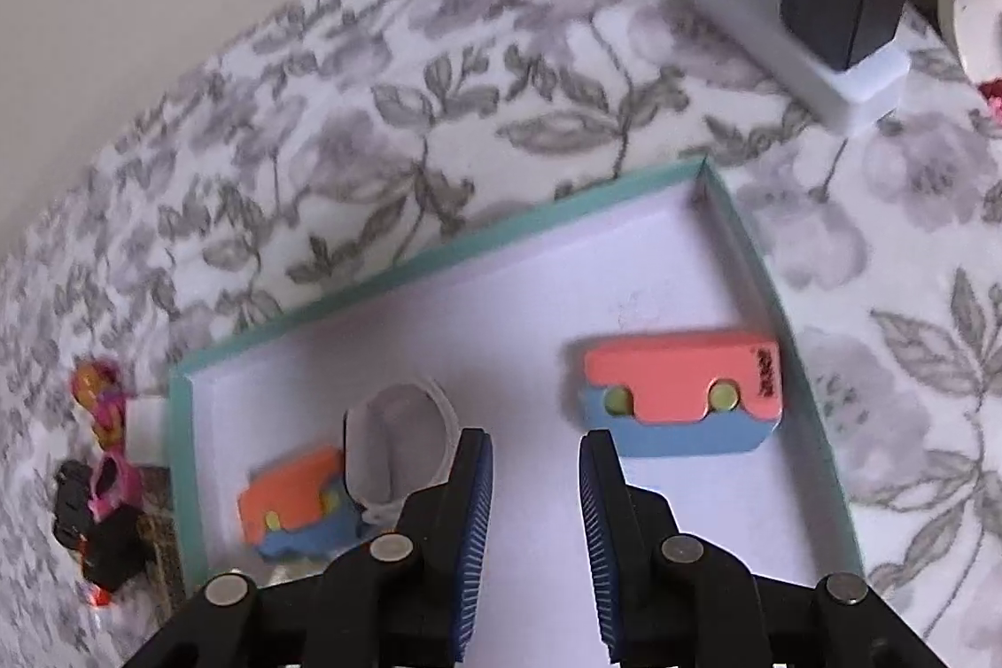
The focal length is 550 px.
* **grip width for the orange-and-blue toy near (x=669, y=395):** 44 mm
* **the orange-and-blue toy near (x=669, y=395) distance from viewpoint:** 184 mm
